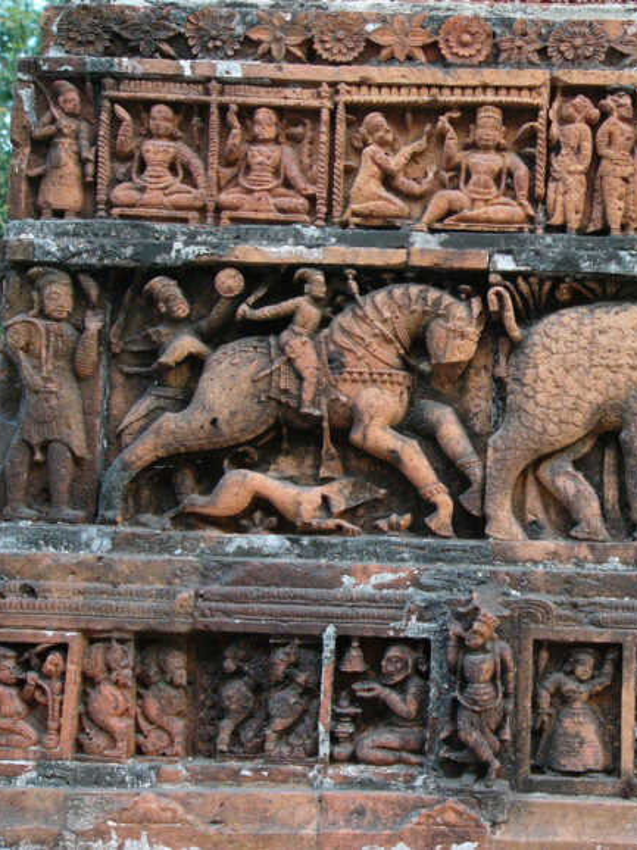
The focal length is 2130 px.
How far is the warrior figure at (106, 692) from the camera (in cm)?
280.8
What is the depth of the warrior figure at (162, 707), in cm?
280.5
